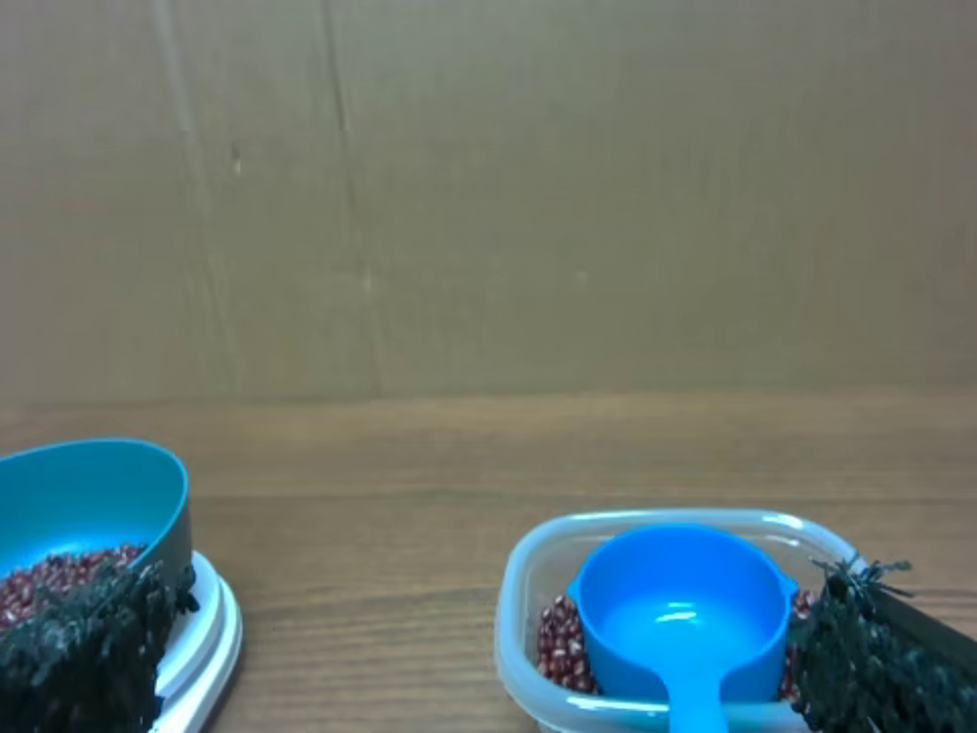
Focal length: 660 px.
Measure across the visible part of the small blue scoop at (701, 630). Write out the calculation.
Real span ≈ 8.6 cm
Opposite edges: (581, 610), (783, 645)
Span in pixels = √((783 − 581)² + (645 − 610)²) = 205 px
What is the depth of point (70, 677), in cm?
7.4
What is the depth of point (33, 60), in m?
0.550
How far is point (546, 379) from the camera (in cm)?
62.0
